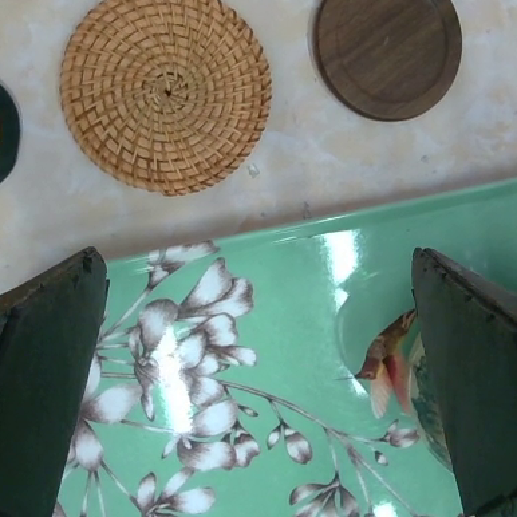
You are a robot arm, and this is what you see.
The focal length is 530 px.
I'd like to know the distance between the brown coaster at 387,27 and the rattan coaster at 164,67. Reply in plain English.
About 12.7 centimeters, straight-line.
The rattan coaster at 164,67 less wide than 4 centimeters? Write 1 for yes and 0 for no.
0
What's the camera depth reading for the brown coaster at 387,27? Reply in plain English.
Its depth is about 29.3 centimeters.
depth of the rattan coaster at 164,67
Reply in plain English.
Looks like 26.8 centimeters.
